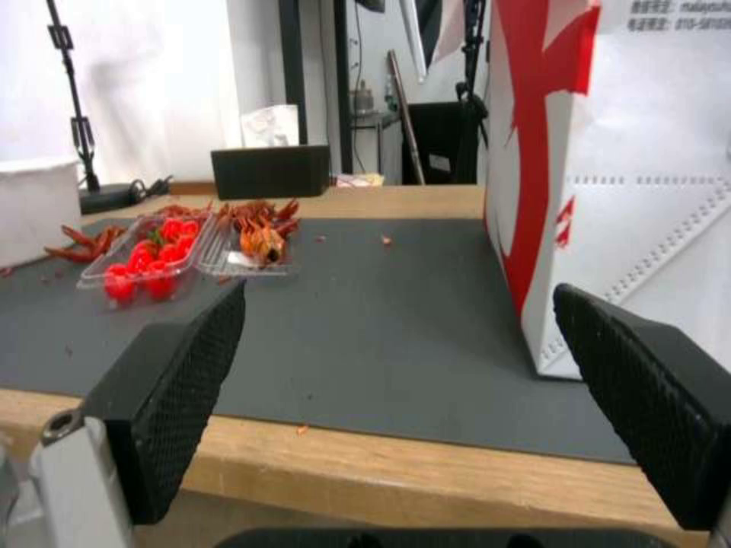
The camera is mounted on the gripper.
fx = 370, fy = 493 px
Of pixel (55,113) and pixel (445,455), nearest the camera position is pixel (445,455).
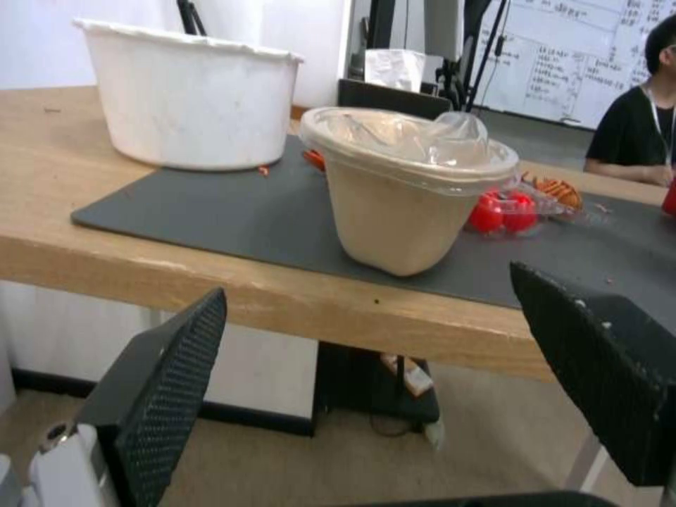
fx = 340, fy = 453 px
Of pixel (399,482) and pixel (534,100), nearest the camera position is pixel (399,482).
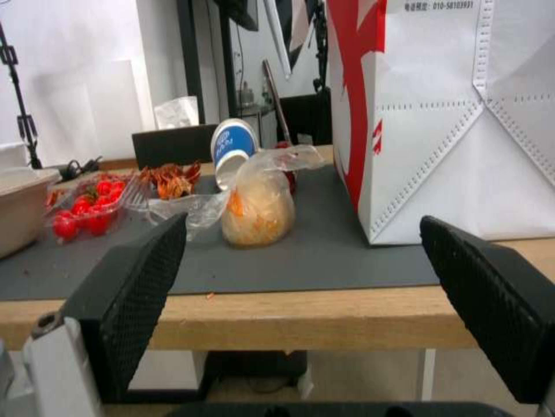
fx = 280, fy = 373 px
Of pixel (463,312) and pixel (37,284), nearest the camera position is pixel (463,312).
